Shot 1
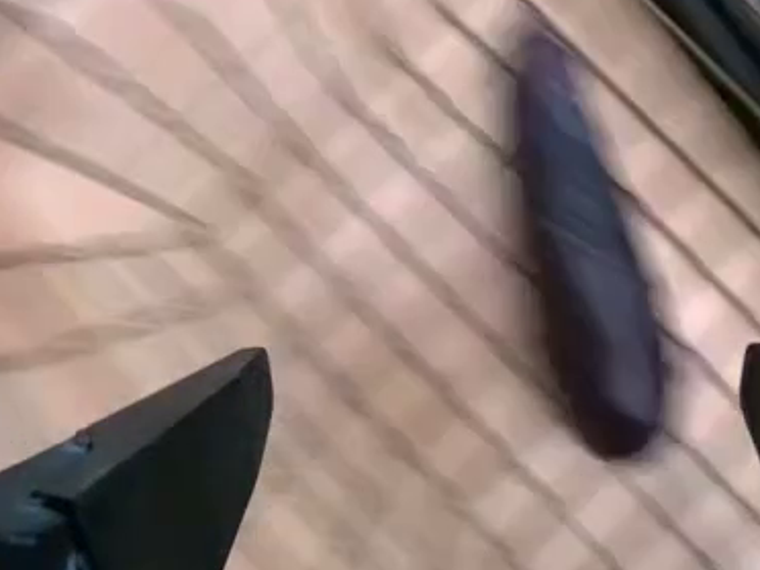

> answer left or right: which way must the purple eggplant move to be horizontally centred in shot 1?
left
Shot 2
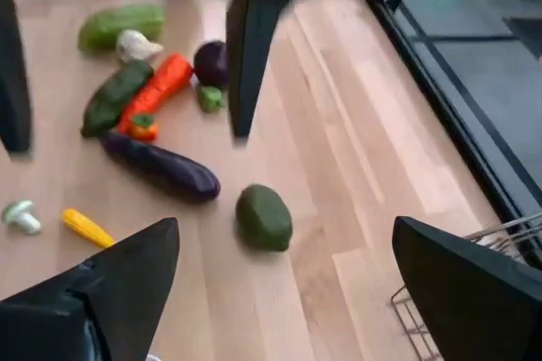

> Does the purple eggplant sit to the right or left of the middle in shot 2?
left
